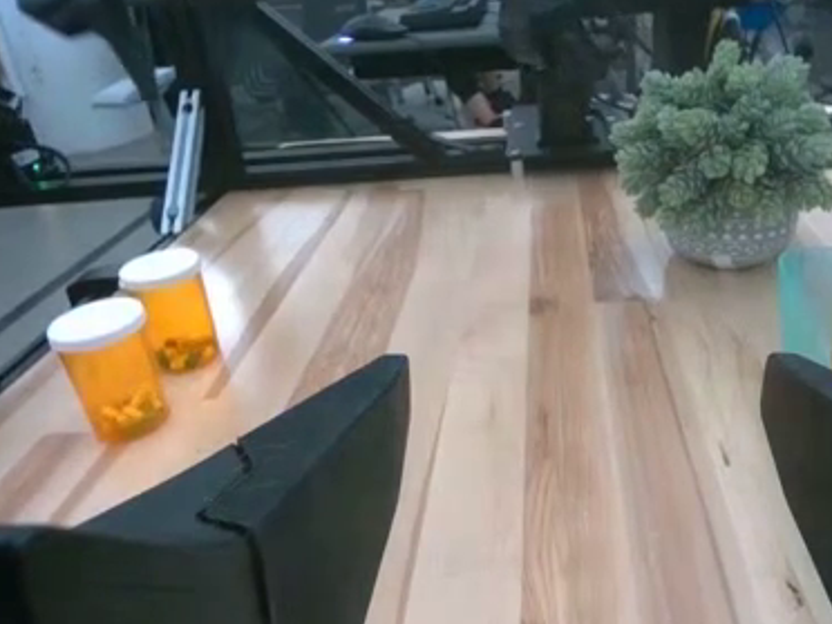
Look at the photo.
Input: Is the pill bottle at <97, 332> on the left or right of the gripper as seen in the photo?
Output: left
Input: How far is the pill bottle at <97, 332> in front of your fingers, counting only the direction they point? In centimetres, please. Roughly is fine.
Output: 22
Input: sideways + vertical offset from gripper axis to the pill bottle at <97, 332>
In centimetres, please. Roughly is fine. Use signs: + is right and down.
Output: (-22, 10)
